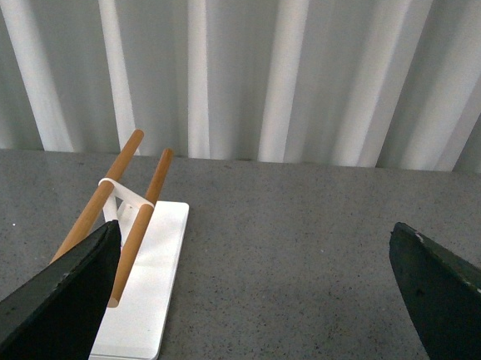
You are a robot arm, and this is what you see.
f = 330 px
- How far the fingers are from the white bracket seen at (127, 198), in cm? Reply in plain English.
- The Euclidean distance from the gripper fingertips to the white bracket seen at (127, 198) is 28.8cm.
